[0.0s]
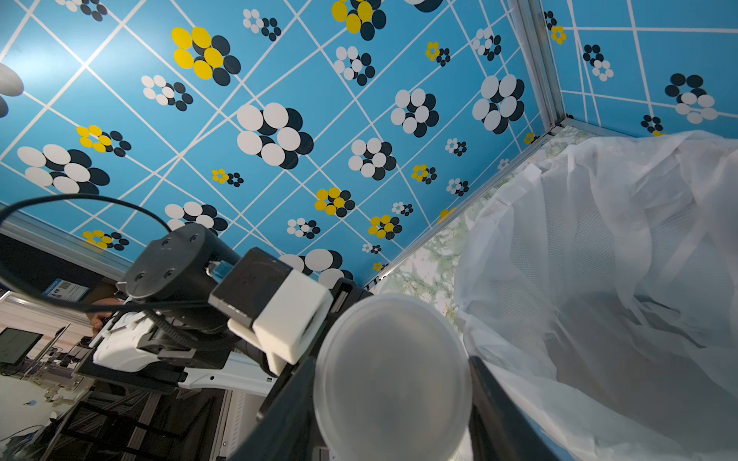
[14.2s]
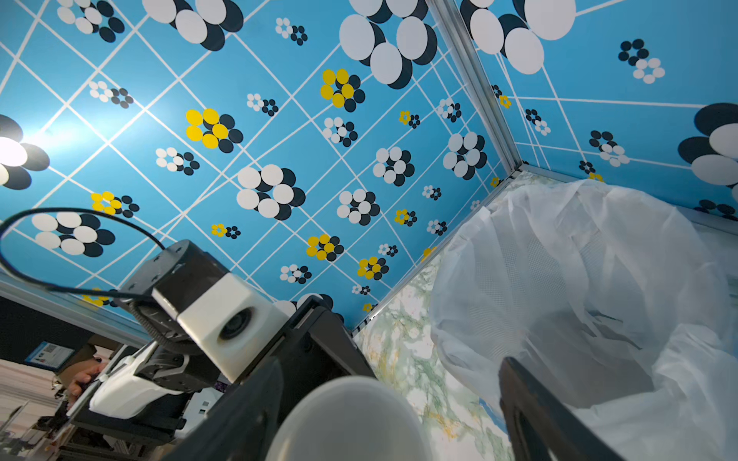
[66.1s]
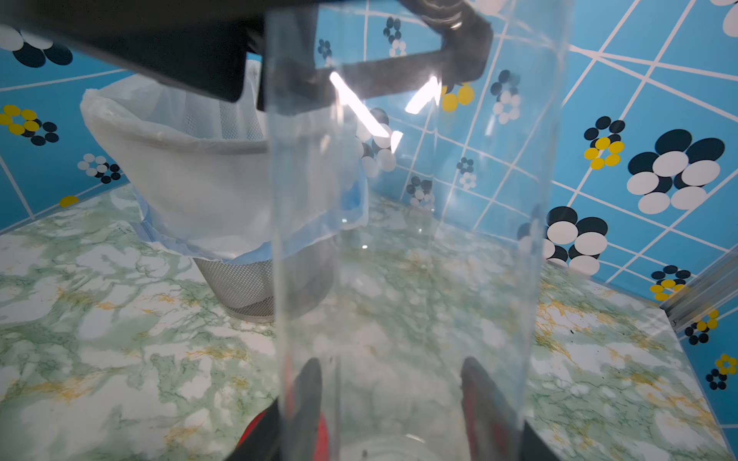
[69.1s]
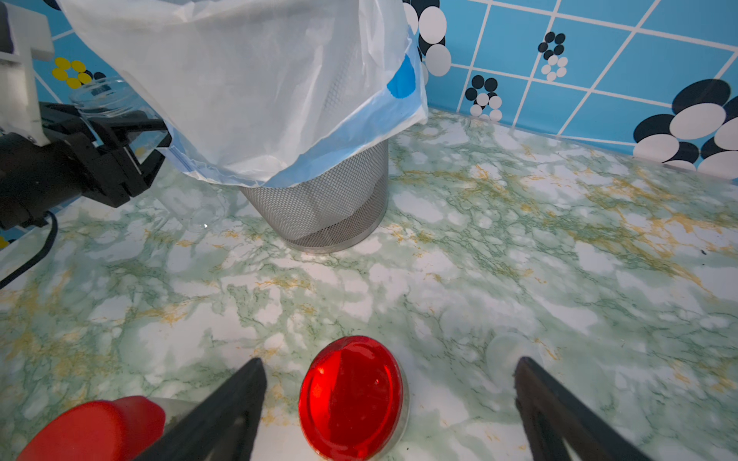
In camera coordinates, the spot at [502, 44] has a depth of forty-five centimetres.
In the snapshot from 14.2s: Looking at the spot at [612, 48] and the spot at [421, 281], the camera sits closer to the spot at [612, 48].
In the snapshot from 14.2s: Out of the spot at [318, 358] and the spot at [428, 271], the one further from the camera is the spot at [428, 271].
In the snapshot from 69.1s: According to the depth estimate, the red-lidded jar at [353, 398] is fifteen centimetres from the camera.
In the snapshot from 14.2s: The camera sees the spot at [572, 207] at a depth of twenty-nine centimetres.
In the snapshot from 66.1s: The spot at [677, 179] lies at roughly forty-five centimetres from the camera.
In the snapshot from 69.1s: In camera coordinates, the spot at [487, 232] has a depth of thirty-eight centimetres.
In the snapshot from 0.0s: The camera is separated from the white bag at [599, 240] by thirty centimetres.
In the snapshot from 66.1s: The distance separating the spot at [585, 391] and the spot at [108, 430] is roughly sixty centimetres.
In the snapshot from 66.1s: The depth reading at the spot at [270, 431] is six centimetres.
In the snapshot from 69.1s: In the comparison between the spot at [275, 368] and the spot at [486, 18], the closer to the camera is the spot at [275, 368].
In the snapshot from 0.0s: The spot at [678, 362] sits thirty-one centimetres from the camera.
